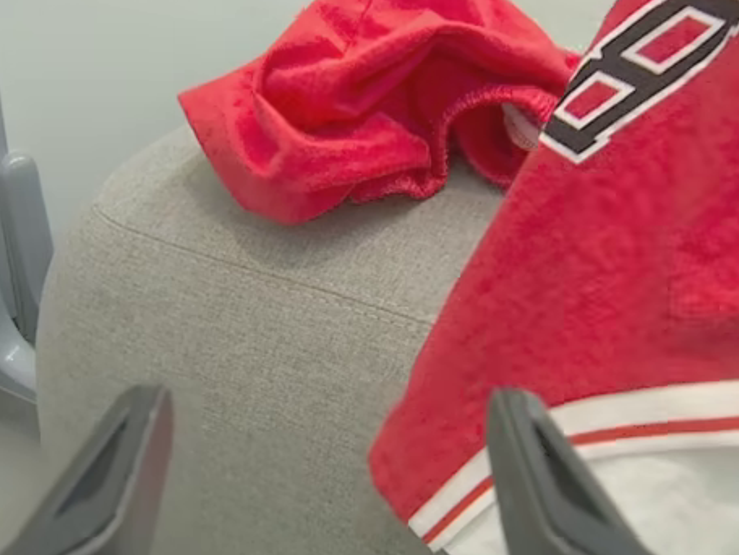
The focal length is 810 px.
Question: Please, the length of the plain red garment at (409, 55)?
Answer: 15.5 centimetres

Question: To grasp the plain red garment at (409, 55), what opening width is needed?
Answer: 10.1 centimetres

